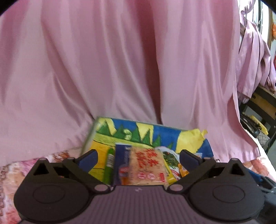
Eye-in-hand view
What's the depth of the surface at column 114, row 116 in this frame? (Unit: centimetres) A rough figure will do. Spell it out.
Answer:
forty centimetres
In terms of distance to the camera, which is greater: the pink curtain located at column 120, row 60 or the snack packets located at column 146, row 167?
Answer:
the pink curtain
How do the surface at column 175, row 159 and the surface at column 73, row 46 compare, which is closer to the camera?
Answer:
the surface at column 73, row 46
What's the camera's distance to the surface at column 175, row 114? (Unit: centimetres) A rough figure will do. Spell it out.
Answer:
forty-one centimetres
